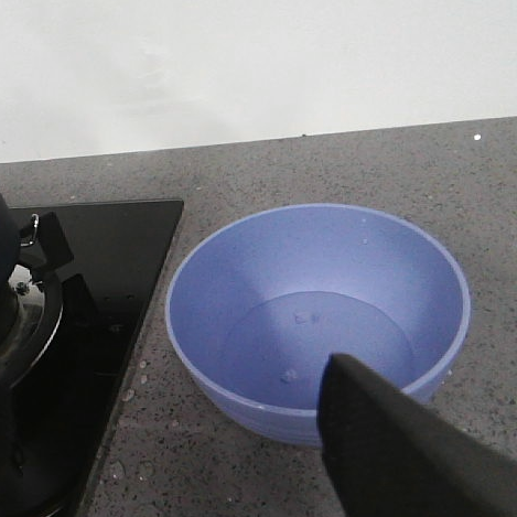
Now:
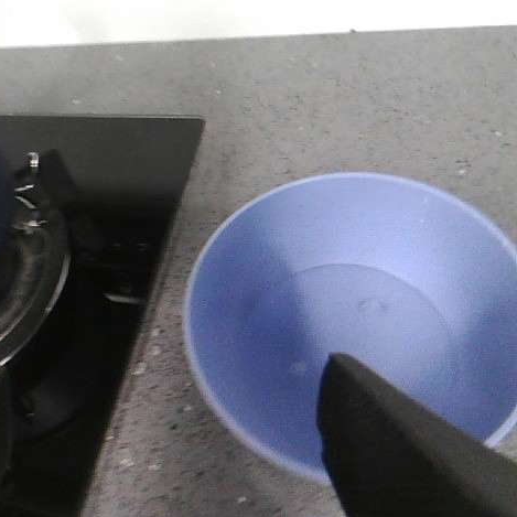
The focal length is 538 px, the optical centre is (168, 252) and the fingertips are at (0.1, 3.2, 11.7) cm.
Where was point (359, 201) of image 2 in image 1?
[312, 229]
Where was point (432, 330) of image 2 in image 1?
[389, 336]
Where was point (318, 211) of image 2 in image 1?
[278, 241]
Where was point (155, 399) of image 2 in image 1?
[143, 419]
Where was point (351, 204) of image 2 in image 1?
[305, 233]
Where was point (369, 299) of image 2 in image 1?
[333, 318]
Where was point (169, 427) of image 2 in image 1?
[156, 441]
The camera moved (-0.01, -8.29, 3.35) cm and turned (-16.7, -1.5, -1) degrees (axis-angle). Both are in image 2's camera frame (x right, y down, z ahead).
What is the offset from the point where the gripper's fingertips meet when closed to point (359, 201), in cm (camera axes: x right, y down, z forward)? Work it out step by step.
Match in image 1: (312, 229)
Lens distortion: small
Corrected for the turn = (312, 229) rotated by (16.7, 1.5, 1) degrees = (338, 67)
Disparity in y = 67 - 201 = -134 px
Pixels from centre = 67 - 252 = -185 px
Depth = (focal length * move down - pixels from centre * move ahead) / disparity = (538 * (-8.29) - (-185) * 3.35) / (-134) = (-4460.02 - (-619.75)) / (-134) = -3840.27 / (-134) = 28.7 cm
Right of the camera = (x - centre x) * depth / focal length = (359 - 168) * 28.7 / 538 = 10.2 cm
Down from the camera = (y - centre y) * depth / focal length = (201 - 252) * 28.7 / 538 = -2.7 cm
Offset = (right, down, depth) - fingertips = (10.2, -2.7, 28.7) - (0.1, 3.2, 11.7) = (10.1, -5.9, 17.0) cm
Between the fingers? no
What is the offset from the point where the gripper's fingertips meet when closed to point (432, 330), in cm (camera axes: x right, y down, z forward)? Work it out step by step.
Match in image 1: (389, 336)
Lens distortion: small
Corrected for the turn = (389, 336) rotated by (16.7, 1.5, 1) degrees = (405, 182)
Disparity in y = 182 - 330 = -148 px
Pixels from centre = 182 - 252 = -70 px
Depth = (focal length * move down - pixels from centre * move ahead) / disparity = (538 * (-8.29) - (-70) * 3.35) / (-148) = (-4460.02 - (-234.5)) / (-148) = -4225.52 / (-148) = 28.6 cm
Right of the camera = (x - centre x) * depth / focal length = (432 - 168) * 28.6 / 538 = 14.0 cm
Down from the camera = (y - centre y) * depth / focal length = (330 - 252) * 28.6 / 538 = 4.1 cm
Offset = (right, down, depth) - fingertips = (14.0, 4.1, 28.6) - (0.1, 3.2, 11.7) = (13.9, 0.9, 16.9) cm
Between the fingers? no
